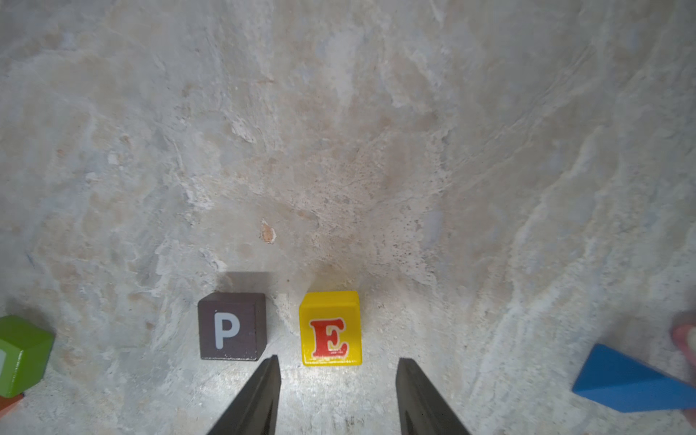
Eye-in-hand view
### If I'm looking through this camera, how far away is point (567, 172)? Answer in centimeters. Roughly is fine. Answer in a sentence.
It's about 12 cm away.

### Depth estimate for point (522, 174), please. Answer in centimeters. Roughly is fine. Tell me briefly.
Approximately 13 cm.

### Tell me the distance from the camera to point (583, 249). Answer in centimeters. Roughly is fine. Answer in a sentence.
The camera is 13 cm from point (583, 249).

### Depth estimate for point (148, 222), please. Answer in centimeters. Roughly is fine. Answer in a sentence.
I'd estimate 14 cm.

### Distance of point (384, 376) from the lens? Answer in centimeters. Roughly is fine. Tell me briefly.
14 cm, roughly.

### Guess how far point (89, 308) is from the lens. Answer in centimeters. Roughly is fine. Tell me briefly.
About 15 cm.

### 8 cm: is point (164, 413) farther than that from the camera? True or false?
true

